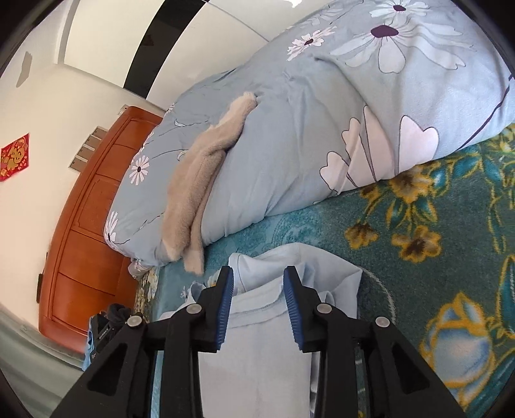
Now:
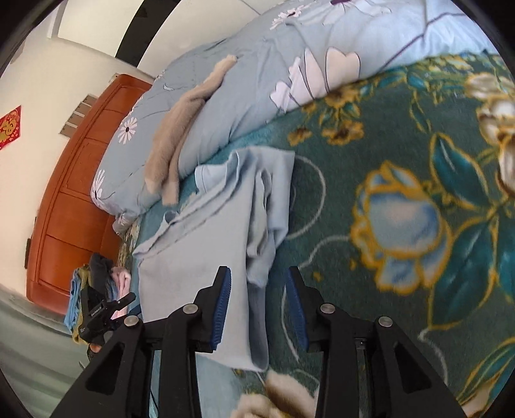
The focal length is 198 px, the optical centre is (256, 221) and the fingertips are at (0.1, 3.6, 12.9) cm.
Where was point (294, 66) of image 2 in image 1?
[352, 133]
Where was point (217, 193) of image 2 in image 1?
[265, 305]
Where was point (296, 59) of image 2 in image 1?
[352, 122]
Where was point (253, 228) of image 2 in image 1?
[315, 362]
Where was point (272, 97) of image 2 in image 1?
[323, 174]
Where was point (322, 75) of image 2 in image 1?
[392, 153]
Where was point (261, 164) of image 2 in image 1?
[318, 276]
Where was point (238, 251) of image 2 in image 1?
[298, 384]
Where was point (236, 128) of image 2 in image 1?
[275, 205]
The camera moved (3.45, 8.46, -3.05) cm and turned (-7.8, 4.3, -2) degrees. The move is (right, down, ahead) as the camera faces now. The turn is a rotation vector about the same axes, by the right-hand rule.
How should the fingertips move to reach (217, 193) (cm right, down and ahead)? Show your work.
Match in image 1: (265, 305)
Lens distortion: small
Corrected for the turn = (265, 305) rotated by (7.8, -4.3, 2) degrees = (248, 275)
Shift in y = 275 - 193 = 82 px
Pixels from centre = 275 - 221 = 54 px
Depth = (focal length · move down - pixels from centre · move ahead) / shift = (198 · 8.46 - 54 · (-3.05)) / 82 = (1675.08 - (-164.7)) / 82 = 1839.78 / 82 = 22.4 cm
Right of the camera ≈ -4.6 cm
Down from the camera ≈ -3.2 cm
From the fingertips = (right, down, depth) - fingertips = (-4.6, -3.2, 22.4) - (0.1, 3.6, 12.9) = (-4.7, -6.8, 9.5) cm
If I closed now, would that point be between the fingertips? no
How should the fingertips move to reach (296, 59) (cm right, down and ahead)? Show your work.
Match in image 1: (352, 122)
Lens distortion: too large to triangulate
Depth ≈ 17.6 cm
Right of the camera ≈ 4.8 cm
Down from the camera ≈ -19.6 cm
From the fingertips = (right, down, depth) - fingertips = (4.8, -19.6, 17.6) - (0.1, 3.6, 12.9) = (4.7, -23.2, 4.7) cm
If I closed now, would that point be between the fingertips? no
